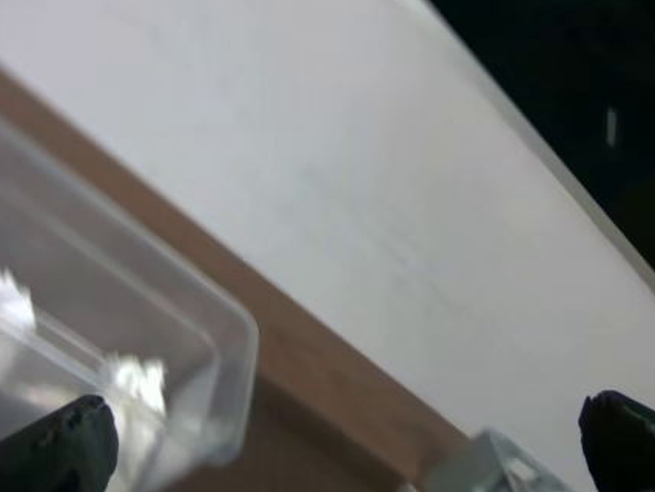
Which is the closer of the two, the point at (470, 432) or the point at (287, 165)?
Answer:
point at (287, 165)
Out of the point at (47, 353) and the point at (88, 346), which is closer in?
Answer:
point at (47, 353)
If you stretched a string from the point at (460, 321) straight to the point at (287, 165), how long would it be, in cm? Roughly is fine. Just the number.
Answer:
33
